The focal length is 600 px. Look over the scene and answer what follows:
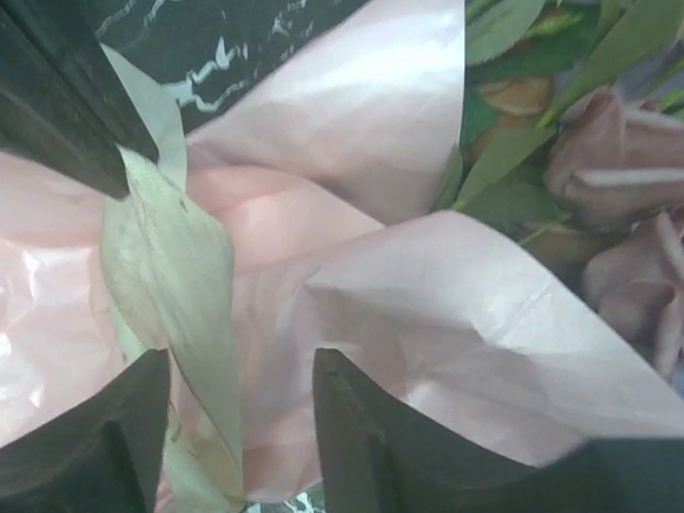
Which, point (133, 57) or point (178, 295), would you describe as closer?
point (178, 295)

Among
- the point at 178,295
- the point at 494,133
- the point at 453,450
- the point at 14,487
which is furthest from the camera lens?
the point at 494,133

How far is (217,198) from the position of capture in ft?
0.680

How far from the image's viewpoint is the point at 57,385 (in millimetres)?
226

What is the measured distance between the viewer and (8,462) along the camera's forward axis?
7.1 centimetres

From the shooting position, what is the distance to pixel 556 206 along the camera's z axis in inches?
7.70

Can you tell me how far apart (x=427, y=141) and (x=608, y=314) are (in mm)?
74

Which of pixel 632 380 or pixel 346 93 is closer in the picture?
pixel 632 380

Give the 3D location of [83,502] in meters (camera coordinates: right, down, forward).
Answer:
(-0.033, 0.031, 0.071)

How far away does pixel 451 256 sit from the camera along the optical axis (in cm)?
16.0

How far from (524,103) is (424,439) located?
6.07 inches

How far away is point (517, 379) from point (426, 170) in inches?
2.97

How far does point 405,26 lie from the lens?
191 mm

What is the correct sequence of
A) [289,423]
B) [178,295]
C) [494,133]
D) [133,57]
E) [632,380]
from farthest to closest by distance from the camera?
[133,57] > [494,133] > [289,423] > [632,380] > [178,295]

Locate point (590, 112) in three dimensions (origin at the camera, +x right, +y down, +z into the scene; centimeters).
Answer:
(6.7, -3.9, 17.8)

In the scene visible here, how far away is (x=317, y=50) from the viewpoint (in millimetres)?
196

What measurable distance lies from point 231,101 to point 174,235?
0.152 metres

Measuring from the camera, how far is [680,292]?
0.517 ft

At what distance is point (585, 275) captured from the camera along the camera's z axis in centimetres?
17.8

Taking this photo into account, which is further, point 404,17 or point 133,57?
point 133,57

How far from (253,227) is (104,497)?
132mm

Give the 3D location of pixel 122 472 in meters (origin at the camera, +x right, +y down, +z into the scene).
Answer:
(-0.036, 0.036, 0.094)
